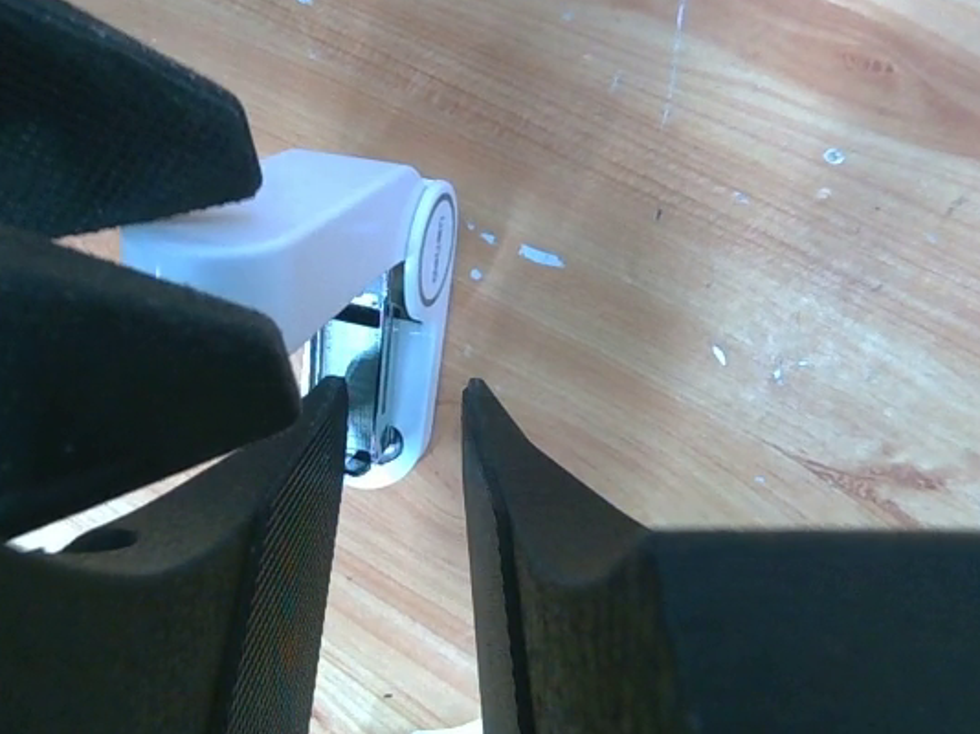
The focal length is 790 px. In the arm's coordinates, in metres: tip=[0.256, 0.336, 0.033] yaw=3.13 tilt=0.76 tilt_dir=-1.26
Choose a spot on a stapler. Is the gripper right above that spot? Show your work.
Stapler: at (325, 254)
Spot straight below the gripper: (408, 390)
Gap right in the picture ≈ 0.006 m (as if seen from straight overhead; perspective puts the point's pixel left of the landing spot)
Gap up in the picture ≈ 0.031 m
Picture right, in the arm's axes = (cos(yaw), sin(yaw)) = (cos(3.13), sin(3.13)) = (-1.000, 0.012)
Picture up, in the arm's axes = (-sin(yaw), cos(yaw)) = (-0.012, -1.000)
Move = gap right · picture right + gap up · picture up = 0.006 · (-1.000, 0.012) + 0.031 · (-0.012, -1.000) = (-0.006, -0.031) m
Goal = tip + move = (0.256, 0.336) + (-0.006, -0.031) = (0.250, 0.305) m
Length of the move = √((-0.006)² + (-0.031)²) = 0.032 m
Lined up (within 0.02 m)? 0.032 ≥ 0.02, so no
